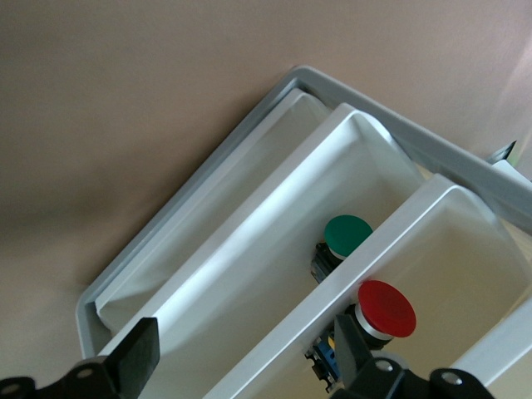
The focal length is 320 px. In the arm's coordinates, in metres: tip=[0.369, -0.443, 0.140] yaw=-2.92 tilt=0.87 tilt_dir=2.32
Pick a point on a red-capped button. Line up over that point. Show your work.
Red-capped button: pixel (386, 308)
Going straight down, the gripper lands at: (157, 168)
Error right in the image ≈ 0.080 m
Error up in the image ≈ -0.025 m
Image right, in the arm's axes = (cos(yaw), sin(yaw)) = (cos(-2.92), sin(-2.92)) = (-0.976, -0.220)
Image up, in the arm's axes = (-sin(yaw), cos(yaw)) = (0.220, -0.976)
Move = error right × image right + error up × image up = 0.080 × (-0.976, -0.220) + (-0.025) × (0.220, -0.976) = (-0.084, 0.007) m
Target = tip + move = (0.369, -0.443) + (-0.084, 0.007) = (0.285, -0.436) m
Distance to move = √((-0.084)² + 0.007²) = 0.084 m
Lined up before the move (within 0.02 m)? 0.084 ≥ 0.02, so no
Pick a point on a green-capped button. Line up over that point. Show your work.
Green-capped button: pixel (347, 234)
Going straight down, the gripper lands at: (157, 168)
Error right in the image ≈ 0.103 m
Error up in the image ≈ -0.031 m
Image right, in the arm's axes = (cos(yaw), sin(yaw)) = (cos(-2.92), sin(-2.92)) = (-0.976, -0.220)
Image up, in the arm's axes = (-sin(yaw), cos(yaw)) = (0.220, -0.976)
Move = error right × image right + error up × image up = 0.103 × (-0.976, -0.220) + (-0.031) × (0.220, -0.976) = (-0.107, 0.008) m
Target = tip + move = (0.369, -0.443) + (-0.107, 0.008) = (0.262, -0.435) m
Distance to move = √((-0.107)² + 0.008²) = 0.107 m
Lined up before the move (within 0.02 m)? 0.107 ≥ 0.02, so no
